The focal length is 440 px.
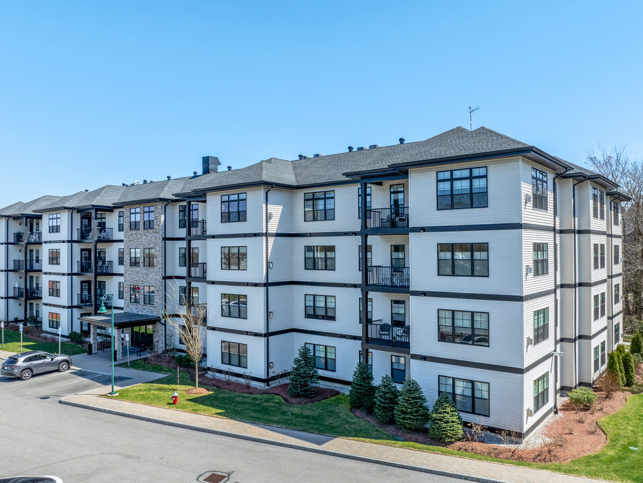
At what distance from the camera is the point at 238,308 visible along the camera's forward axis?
80.4 ft

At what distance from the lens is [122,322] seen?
93.9 feet

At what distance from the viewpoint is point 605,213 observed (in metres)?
26.1

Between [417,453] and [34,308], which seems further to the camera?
[34,308]

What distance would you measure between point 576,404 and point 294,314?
14.3 metres

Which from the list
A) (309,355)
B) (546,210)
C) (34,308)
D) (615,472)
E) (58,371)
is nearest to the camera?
(615,472)

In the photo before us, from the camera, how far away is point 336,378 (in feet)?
76.8

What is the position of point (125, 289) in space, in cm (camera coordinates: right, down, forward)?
(-1472, 359, 3278)

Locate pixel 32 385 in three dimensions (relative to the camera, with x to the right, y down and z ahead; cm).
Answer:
(-1629, 809, 2457)

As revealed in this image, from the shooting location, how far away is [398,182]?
21.4 metres

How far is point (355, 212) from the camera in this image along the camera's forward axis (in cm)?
2293

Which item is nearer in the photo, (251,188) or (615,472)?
(615,472)

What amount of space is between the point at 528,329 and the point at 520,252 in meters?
2.95

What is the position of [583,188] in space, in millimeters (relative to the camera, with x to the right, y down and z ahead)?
(13420, -2701, 22501)

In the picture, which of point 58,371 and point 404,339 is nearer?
point 404,339

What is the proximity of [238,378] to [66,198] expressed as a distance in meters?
26.9

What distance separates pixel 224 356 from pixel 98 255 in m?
18.2

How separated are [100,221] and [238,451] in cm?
2792

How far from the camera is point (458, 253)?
17417 mm

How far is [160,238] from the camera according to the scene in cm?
3062

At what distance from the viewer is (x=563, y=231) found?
21682mm

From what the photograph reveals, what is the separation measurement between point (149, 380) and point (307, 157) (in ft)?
54.5

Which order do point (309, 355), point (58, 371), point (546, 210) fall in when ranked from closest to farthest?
point (546, 210) → point (309, 355) → point (58, 371)
